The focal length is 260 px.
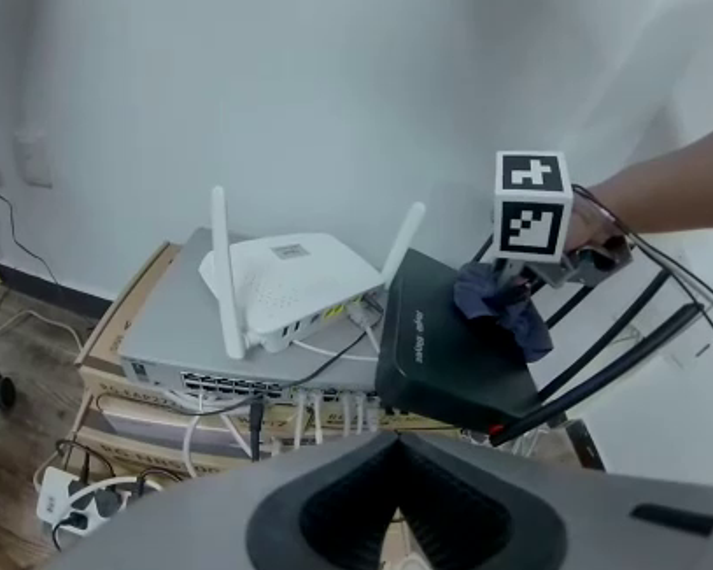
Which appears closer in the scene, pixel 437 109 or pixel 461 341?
pixel 461 341

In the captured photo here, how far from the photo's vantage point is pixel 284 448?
11.31 inches

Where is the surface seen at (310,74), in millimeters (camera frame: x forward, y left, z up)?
(286, 63, 261)

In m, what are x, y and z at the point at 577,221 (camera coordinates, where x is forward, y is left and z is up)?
(0.200, -0.210, 0.066)

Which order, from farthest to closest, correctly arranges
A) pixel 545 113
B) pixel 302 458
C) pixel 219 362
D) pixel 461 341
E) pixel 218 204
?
1. pixel 545 113
2. pixel 461 341
3. pixel 219 362
4. pixel 218 204
5. pixel 302 458

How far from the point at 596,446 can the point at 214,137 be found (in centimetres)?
125.5

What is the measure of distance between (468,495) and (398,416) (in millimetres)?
236

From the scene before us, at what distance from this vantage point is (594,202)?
0.19m

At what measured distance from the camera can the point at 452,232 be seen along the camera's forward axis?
42.8 centimetres

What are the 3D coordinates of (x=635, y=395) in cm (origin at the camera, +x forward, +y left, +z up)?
(51.3, -86.1, -34.0)

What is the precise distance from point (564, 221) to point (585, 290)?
17.6 cm

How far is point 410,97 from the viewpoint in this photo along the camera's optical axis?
11.90 inches

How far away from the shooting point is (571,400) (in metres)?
0.15

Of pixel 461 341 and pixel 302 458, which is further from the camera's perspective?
pixel 461 341

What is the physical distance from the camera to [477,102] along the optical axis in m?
0.30

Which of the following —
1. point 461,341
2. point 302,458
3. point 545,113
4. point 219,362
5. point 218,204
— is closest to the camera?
point 302,458

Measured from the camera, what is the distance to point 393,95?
0.30m

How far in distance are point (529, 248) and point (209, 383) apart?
303mm

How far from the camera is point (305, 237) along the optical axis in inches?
13.05

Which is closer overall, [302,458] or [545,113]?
[302,458]

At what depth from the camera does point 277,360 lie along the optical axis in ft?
0.74

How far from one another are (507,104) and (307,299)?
370mm

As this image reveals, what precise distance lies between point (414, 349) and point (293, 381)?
0.355 feet
